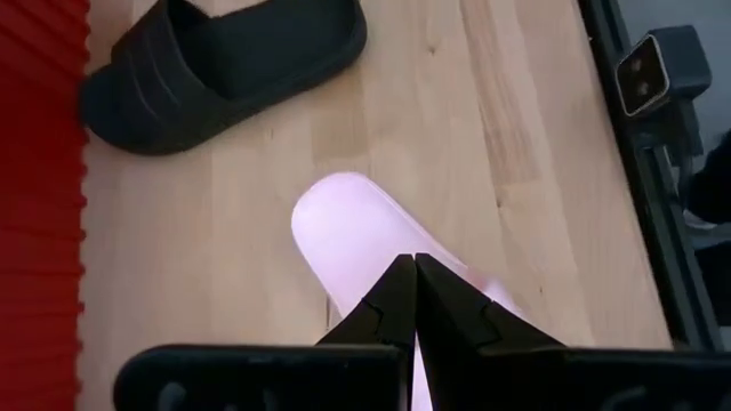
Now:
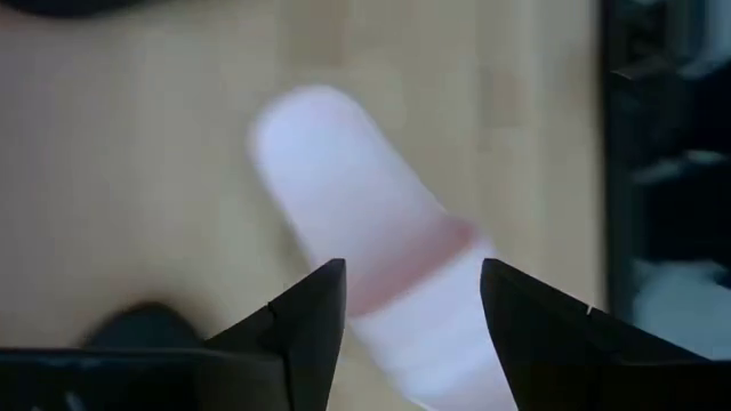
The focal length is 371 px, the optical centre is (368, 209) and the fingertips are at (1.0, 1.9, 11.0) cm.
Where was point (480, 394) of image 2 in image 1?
out of view
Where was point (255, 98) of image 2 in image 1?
[295, 188]
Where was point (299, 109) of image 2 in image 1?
[325, 190]
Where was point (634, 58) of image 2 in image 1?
[642, 100]
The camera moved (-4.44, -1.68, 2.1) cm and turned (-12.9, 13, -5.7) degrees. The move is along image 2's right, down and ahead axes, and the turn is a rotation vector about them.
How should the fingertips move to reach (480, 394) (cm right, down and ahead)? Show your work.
Same point in image 1: out of view, so can't triangulate
Depth ≈ 25.5 cm
Right of the camera ≈ 7.7 cm
Down from the camera ≈ 12.9 cm
Offset = (right, down, depth) − fingertips = (7.7, 12.9, 25.5) − (1.0, 1.9, 11.0) = (6.7, 11.0, 14.5) cm
If I closed now, would that point be between the fingertips? no
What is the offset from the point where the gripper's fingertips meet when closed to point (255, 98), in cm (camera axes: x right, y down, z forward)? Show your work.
Same point in image 1: (295, 188)
Lens distortion: small
With the camera's turn undone = (295, 188) rotated by (12.9, -13, 5.7) degrees = (203, 84)
Disparity in x = 203 − 255 = -52 px
Pixels from centre = 203 − 368 = -165 px
Depth = (focal length × move right − pixels from centre × move ahead) / disparity = (371 × (-4.44) − (-165) × 2.1) / (-52) = (-1647.24 − (-346.5)) / (-52) = -1300.74 / (-52) = 25.0 cm
Right of the camera = (x − centre x) × depth / focal length = (255 − 368) × 25.0 / 371 = -7.6 cm
Down from the camera = (y − centre y) × depth / focal length = (98 − 209) × 25.0 / 371 = -7.5 cm
Offset = (right, down, depth) − fingertips = (-7.6, -7.5, 25.0) − (1.0, 1.9, 11.0) = (-8.6, -9.4, 14.0) cm
If I closed now, would that point be between the fingertips? no
